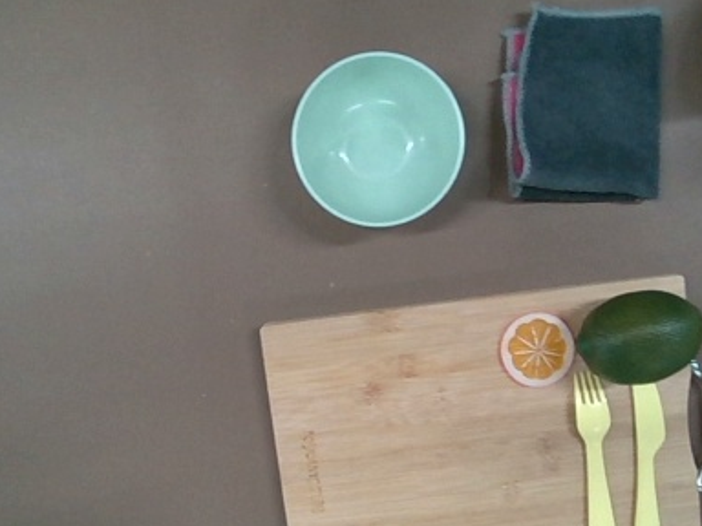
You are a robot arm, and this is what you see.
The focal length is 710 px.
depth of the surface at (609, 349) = 49.6 cm.
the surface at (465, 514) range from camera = 55.4 cm.
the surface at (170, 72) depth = 55.2 cm.
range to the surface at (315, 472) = 55.3 cm.
